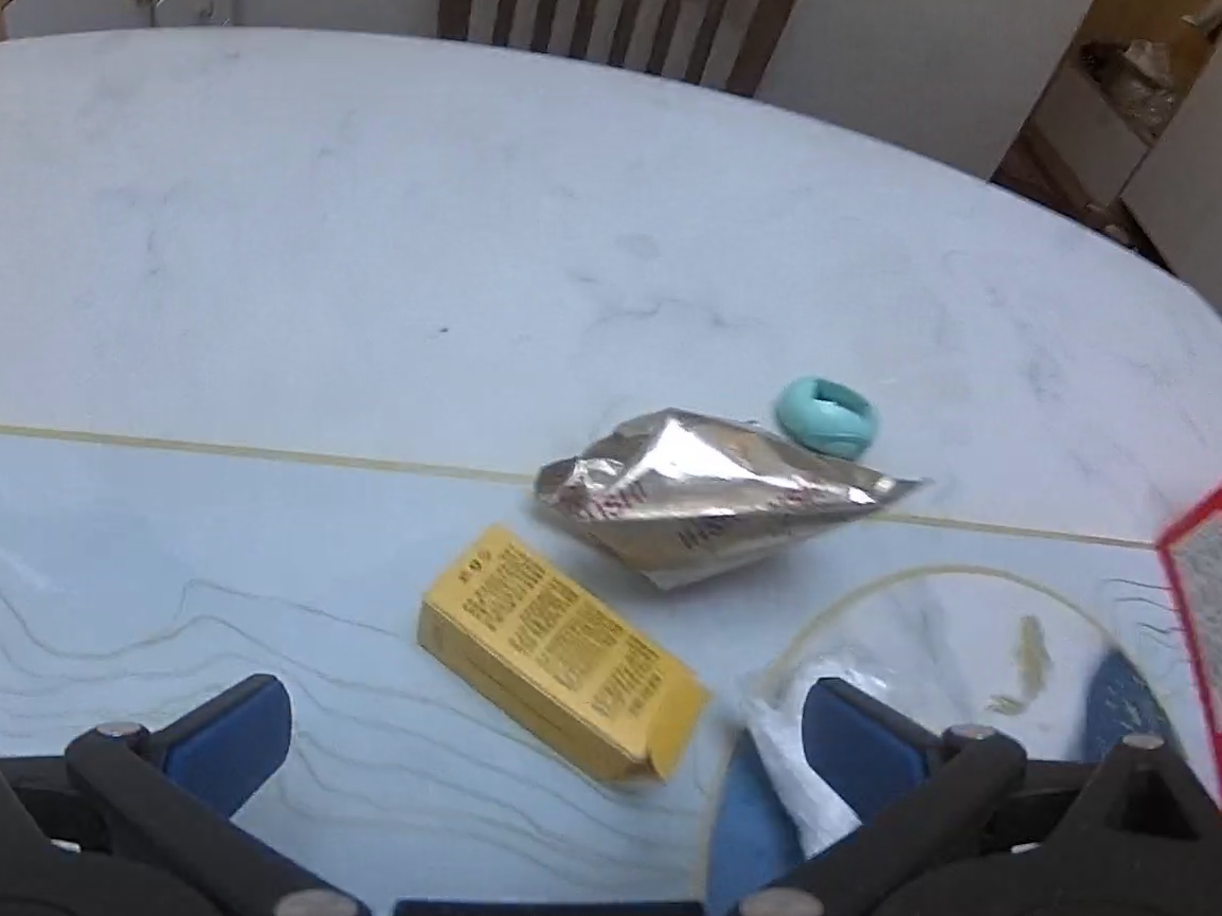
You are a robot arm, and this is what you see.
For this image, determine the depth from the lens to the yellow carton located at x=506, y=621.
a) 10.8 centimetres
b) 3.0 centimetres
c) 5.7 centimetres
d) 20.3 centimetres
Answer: d) 20.3 centimetres
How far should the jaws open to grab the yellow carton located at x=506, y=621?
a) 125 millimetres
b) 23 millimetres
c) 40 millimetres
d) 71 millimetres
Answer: c) 40 millimetres
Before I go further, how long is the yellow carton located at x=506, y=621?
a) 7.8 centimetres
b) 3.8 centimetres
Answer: a) 7.8 centimetres
